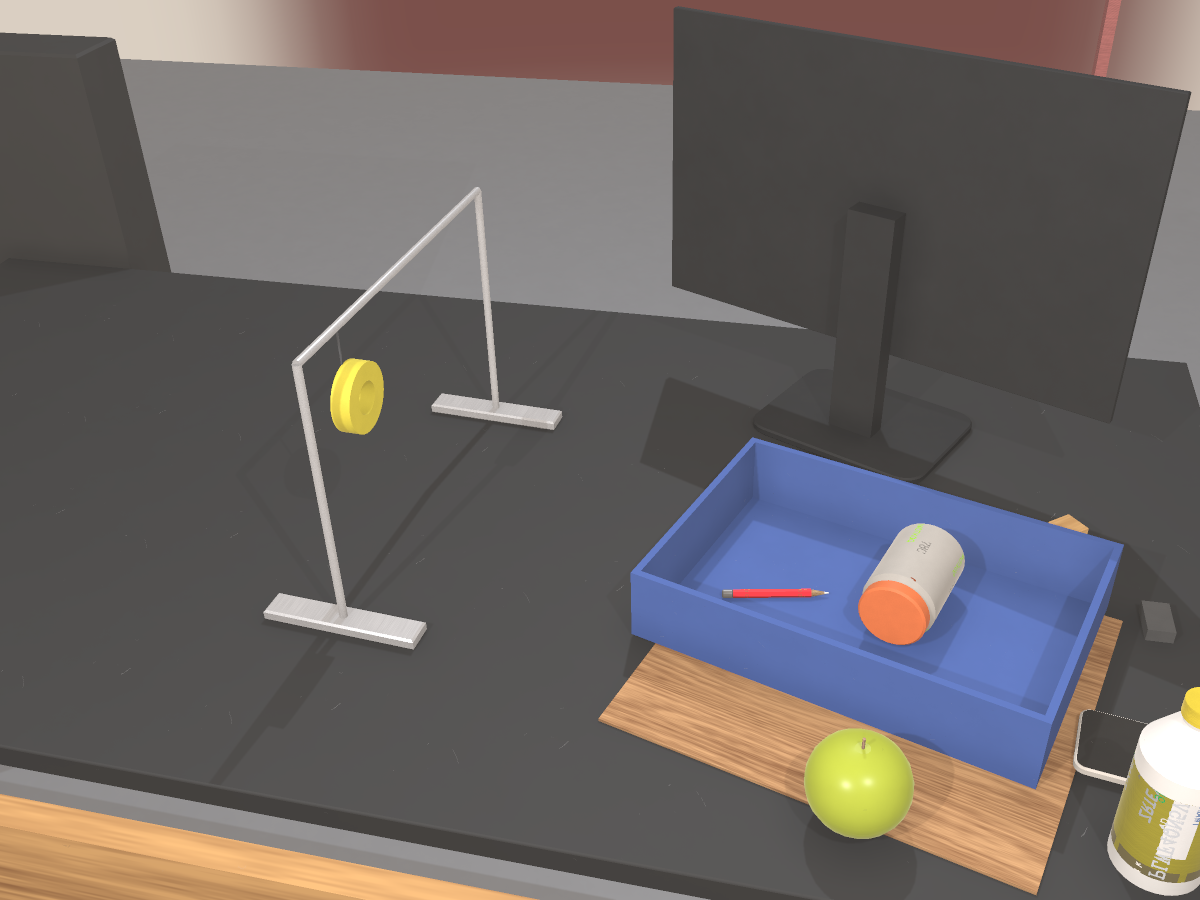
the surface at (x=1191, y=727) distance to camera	0.86 m.
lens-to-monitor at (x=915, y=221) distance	1.29 m.
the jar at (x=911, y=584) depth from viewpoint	1.11 m.
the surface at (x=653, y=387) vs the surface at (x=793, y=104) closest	The surface at (x=793, y=104).
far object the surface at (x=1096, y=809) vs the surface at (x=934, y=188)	The surface at (x=934, y=188).
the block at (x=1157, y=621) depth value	1.15 m.
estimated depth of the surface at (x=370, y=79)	5.69 m.
